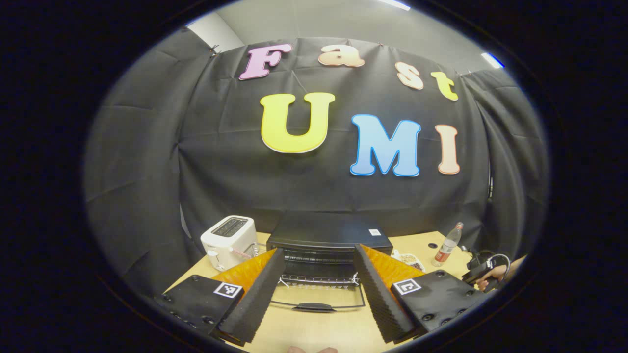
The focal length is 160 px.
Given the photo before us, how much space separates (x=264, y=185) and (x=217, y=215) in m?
0.361

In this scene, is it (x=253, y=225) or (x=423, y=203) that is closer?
(x=253, y=225)

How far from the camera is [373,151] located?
0.653m

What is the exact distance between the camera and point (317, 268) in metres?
0.464

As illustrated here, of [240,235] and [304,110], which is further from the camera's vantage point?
[304,110]

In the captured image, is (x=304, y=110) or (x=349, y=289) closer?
(x=349, y=289)

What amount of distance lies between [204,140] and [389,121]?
93.5cm

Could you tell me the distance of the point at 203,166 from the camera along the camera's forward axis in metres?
0.666

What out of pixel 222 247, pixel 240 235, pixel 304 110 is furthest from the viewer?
pixel 304 110

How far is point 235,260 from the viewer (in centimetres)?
40.9

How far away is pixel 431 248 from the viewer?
53.7 cm

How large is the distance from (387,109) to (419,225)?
71.1 centimetres

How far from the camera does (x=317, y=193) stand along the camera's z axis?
26.89 inches

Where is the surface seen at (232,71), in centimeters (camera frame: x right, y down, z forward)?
(-48.7, -73.0, 61.6)

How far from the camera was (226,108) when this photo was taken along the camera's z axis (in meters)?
0.646

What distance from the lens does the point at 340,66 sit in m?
0.614

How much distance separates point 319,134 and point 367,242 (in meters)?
0.507

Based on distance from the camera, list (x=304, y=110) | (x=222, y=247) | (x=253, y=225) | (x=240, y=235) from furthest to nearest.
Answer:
(x=304, y=110), (x=253, y=225), (x=240, y=235), (x=222, y=247)

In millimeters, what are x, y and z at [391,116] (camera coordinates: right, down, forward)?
(367, -343, 631)

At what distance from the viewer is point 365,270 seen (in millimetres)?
99

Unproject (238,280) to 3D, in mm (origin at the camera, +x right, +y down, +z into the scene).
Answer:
(-53, 79, 77)

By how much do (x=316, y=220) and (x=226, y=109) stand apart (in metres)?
0.754

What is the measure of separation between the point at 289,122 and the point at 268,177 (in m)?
0.298
